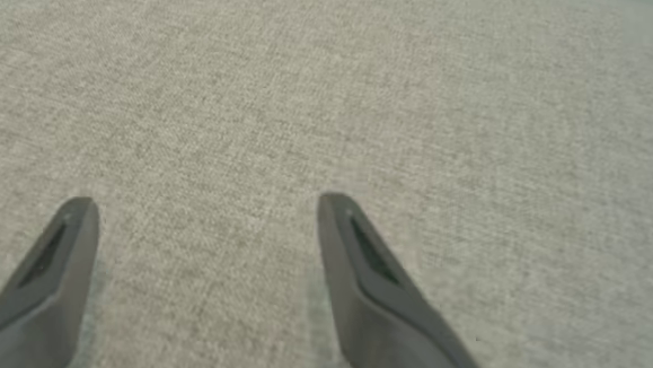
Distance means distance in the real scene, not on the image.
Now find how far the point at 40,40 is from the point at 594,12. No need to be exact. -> 22 cm
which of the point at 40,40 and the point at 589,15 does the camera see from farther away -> the point at 589,15
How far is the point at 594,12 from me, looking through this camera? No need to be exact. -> 25 cm
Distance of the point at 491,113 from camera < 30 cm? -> yep
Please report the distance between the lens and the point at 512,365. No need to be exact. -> 11 cm
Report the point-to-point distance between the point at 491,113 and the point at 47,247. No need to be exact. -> 13 cm
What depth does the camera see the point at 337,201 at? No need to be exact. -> 10 cm
